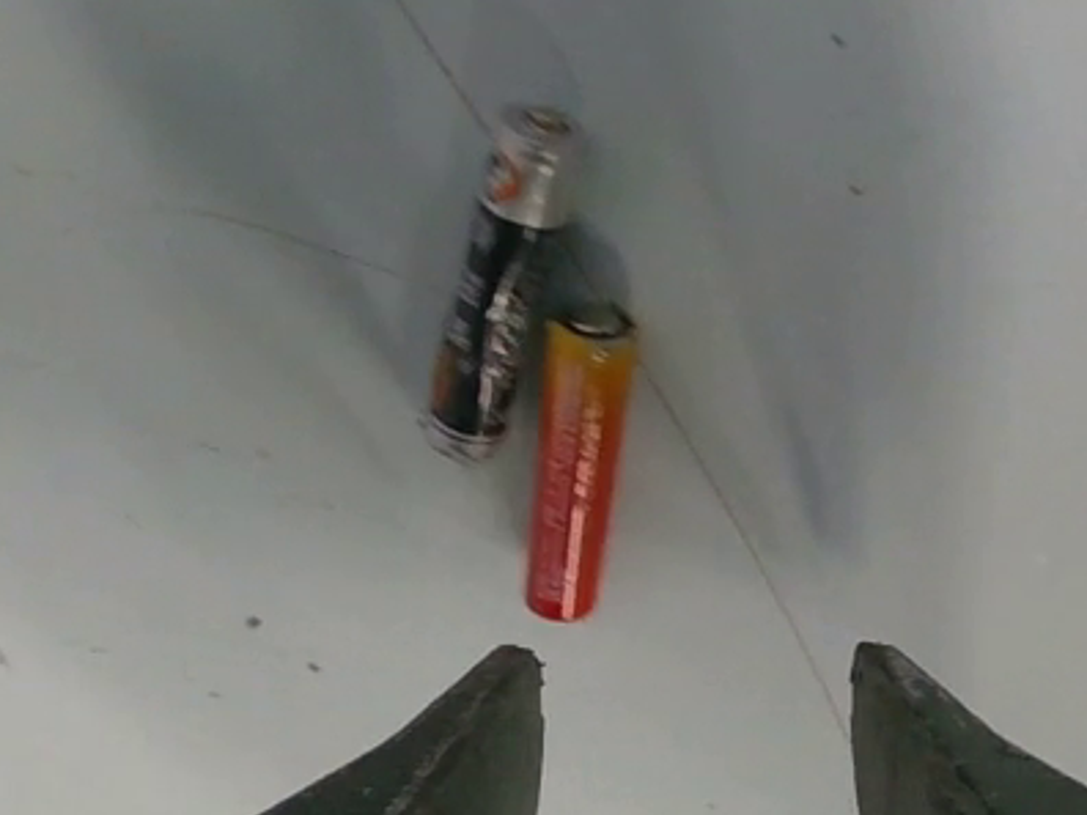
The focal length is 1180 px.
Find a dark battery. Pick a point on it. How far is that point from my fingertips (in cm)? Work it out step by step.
Where the fingertips would meet: at (696, 676), depth ≈ 14.9 cm
Dark battery: at (525, 185), depth ≈ 12.2 cm
Forward = object depth - fingertip depth = 12.2 - 14.9 = -2.7 cm
Right of the fingertips ≈ -1.8 cm
Down from the fingertips ≈ -5.4 cm
Distance = √(forward² + right² + down²) = √((-2.7)² + (-1.8)² + (-5.4)²) = 6.3 cm
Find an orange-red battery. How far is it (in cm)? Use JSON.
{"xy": [591, 336], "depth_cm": 13.3}
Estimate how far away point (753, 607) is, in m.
0.162
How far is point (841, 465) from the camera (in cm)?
14.7
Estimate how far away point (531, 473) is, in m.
0.154
